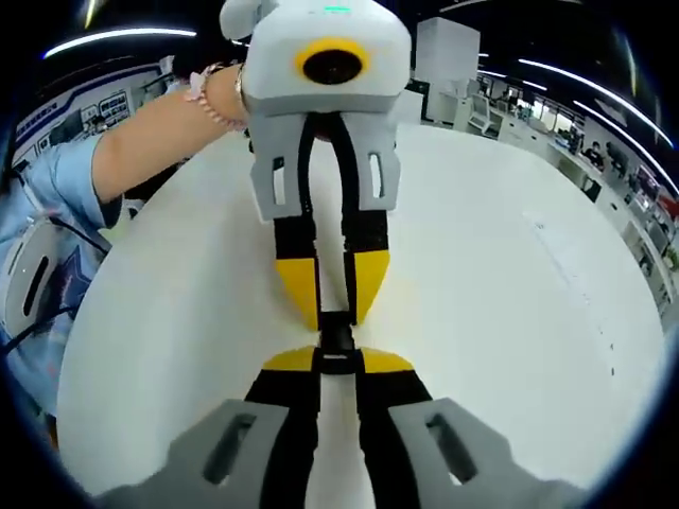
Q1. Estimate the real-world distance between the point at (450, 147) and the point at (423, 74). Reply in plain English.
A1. They're about 4484 mm apart.

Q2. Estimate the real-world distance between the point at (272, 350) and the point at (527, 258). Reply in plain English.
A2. They're about 245 mm apart.

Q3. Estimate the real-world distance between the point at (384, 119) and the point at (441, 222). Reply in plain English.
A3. They're about 132 mm apart.

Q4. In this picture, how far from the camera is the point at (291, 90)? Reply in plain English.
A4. Close to 81 mm.

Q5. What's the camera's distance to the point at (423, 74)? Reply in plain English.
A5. Maybe 3097 mm.

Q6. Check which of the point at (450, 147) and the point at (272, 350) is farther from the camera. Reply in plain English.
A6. The point at (450, 147), it's more distant.

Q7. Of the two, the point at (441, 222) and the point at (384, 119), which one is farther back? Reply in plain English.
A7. The point at (441, 222) sits farther back.

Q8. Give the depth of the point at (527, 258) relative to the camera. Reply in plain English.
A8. 170 mm.

